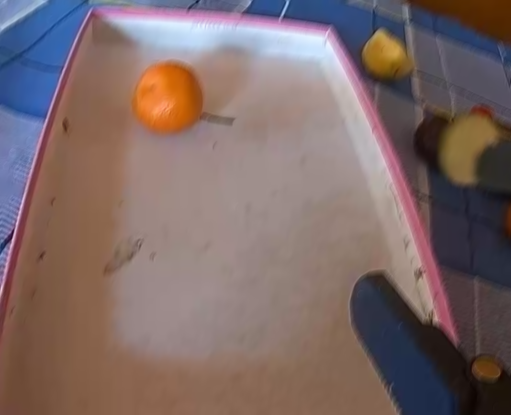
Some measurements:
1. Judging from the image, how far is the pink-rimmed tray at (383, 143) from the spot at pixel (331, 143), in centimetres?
Roughly 3.9 cm.
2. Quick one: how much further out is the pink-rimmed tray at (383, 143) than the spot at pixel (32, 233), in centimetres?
Close to 6.8 cm.
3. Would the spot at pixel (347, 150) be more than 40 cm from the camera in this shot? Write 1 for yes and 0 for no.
0
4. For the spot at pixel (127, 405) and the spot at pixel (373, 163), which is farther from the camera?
The spot at pixel (373, 163) is deeper.
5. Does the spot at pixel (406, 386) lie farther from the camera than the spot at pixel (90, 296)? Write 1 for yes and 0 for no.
0
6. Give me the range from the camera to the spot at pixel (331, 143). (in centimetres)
27.5 cm.
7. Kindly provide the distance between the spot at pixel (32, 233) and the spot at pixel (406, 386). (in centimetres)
They're about 16.5 cm apart.
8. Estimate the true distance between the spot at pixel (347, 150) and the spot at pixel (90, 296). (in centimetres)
Around 17.8 cm, point to point.
